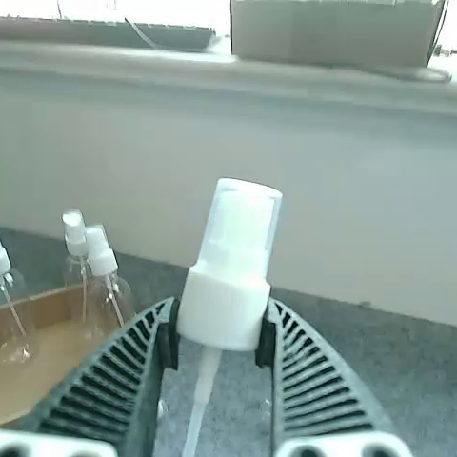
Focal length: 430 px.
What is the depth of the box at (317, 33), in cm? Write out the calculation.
True size: about 17.6 cm
Opposite edges: (231, 33), (435, 33)
Size in the image = 435 - 231 = 204 px
Depth = focal length * true size / size in the image = 430 * 17.6 / 204 = 37.1 cm
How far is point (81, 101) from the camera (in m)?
0.527
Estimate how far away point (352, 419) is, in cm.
8.2
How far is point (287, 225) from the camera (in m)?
0.510
